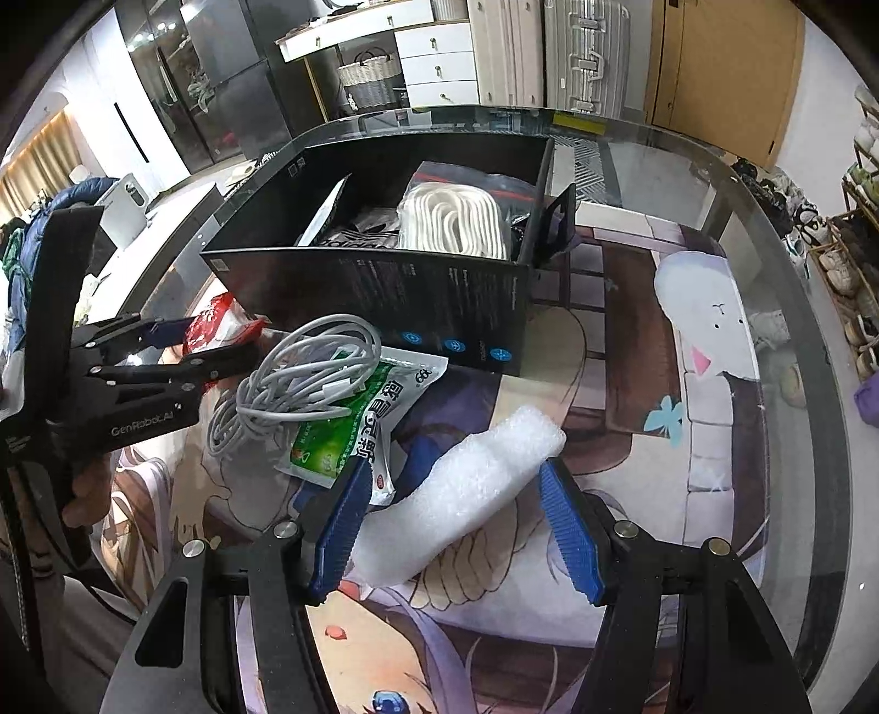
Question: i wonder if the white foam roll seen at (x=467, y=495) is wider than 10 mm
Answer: Yes.

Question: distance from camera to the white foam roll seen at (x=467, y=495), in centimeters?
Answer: 11.6 cm, roughly.

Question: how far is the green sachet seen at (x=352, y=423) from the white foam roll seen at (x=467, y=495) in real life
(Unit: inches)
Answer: 2.5 in

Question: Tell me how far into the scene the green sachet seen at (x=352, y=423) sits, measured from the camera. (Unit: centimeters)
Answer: Roughly 14.6 cm.

